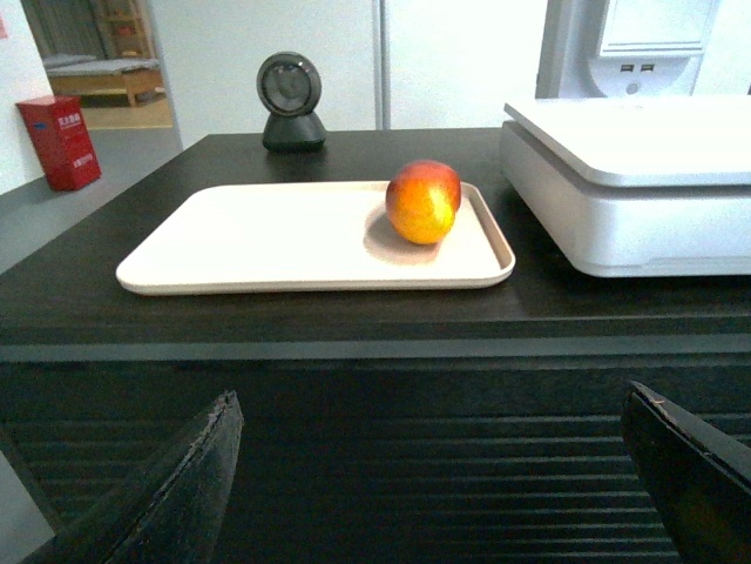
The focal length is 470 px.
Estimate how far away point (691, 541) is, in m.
0.082
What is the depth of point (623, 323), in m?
0.312
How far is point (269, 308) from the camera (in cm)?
33.7
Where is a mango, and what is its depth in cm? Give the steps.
Pixel: (423, 201)
Endpoints: (388, 190), (457, 213)
Size in pixels = sqrt((457 - 388)^2 + (213 - 190)^2) = 73 px
Actual size ≈ 6.1 cm
Distance = focal length * actual size / size in pixels = 470 * 6.1 / 73 = 39.3 cm
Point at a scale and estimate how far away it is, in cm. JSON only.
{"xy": [634, 200], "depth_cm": 29.6}
